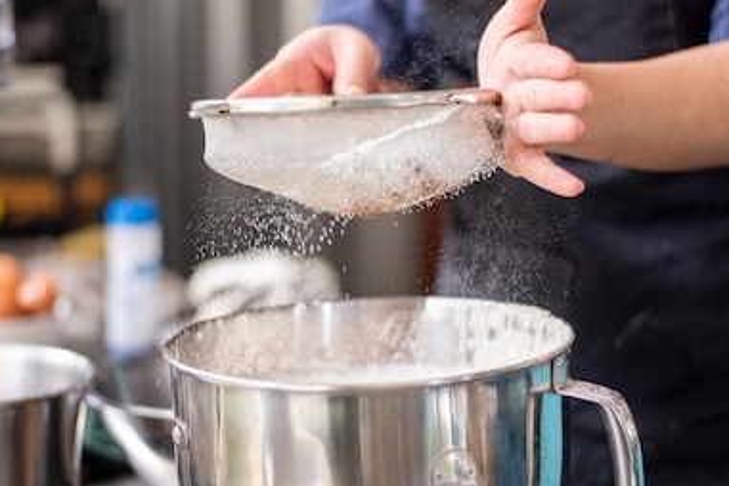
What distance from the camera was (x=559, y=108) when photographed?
879 mm

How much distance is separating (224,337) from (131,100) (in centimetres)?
278

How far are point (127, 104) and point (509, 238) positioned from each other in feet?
9.39

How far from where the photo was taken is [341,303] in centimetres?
102

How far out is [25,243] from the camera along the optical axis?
11.2 feet

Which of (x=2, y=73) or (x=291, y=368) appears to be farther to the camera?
(x=2, y=73)

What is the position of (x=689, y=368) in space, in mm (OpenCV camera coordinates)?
(324, 125, 1305)

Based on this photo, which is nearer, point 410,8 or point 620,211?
point 410,8

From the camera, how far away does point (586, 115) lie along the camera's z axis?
1.04 metres

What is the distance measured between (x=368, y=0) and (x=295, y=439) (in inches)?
27.5

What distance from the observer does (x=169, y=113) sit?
3533 mm

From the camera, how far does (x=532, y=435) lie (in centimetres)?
84

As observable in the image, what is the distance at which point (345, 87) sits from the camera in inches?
42.6

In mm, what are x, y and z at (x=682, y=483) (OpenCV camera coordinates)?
(317, 239, 1300)

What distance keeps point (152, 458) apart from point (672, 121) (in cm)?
57

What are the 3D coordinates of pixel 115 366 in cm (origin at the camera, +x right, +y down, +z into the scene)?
(-26, 13, 136)

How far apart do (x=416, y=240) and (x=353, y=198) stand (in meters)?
0.06

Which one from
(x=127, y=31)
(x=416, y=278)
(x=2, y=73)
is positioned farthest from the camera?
(x=127, y=31)

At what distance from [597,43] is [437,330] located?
1.32 feet

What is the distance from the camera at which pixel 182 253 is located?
101 centimetres

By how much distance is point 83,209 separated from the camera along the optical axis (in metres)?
3.51

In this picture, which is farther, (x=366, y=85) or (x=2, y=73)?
(x=2, y=73)

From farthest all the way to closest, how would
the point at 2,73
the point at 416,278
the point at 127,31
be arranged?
1. the point at 127,31
2. the point at 2,73
3. the point at 416,278
